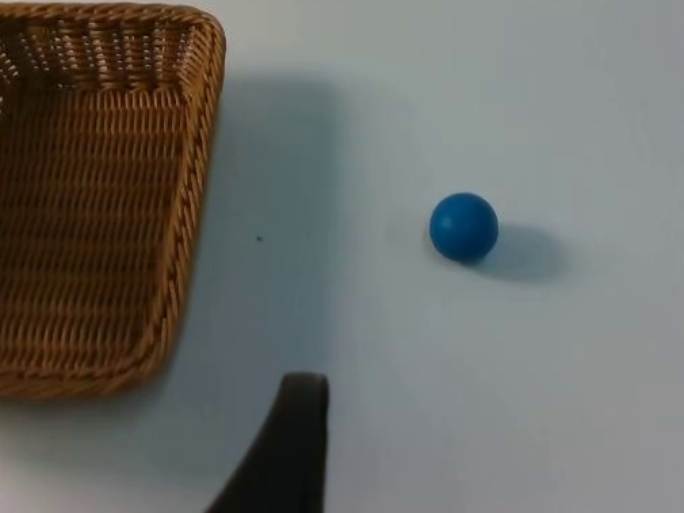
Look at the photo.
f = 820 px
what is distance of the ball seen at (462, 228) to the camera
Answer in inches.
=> From the viewpoint of this photo, the ball seen at (462, 228) is 19.7 in away.
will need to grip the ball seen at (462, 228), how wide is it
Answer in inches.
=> The ball seen at (462, 228) measures 1.7 in across.
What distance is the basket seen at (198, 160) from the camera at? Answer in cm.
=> The camera sees the basket seen at (198, 160) at a depth of 50.3 cm.
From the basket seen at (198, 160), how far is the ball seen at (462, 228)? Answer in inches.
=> Measured point to point, the basket seen at (198, 160) and the ball seen at (462, 228) are 6.5 in apart.
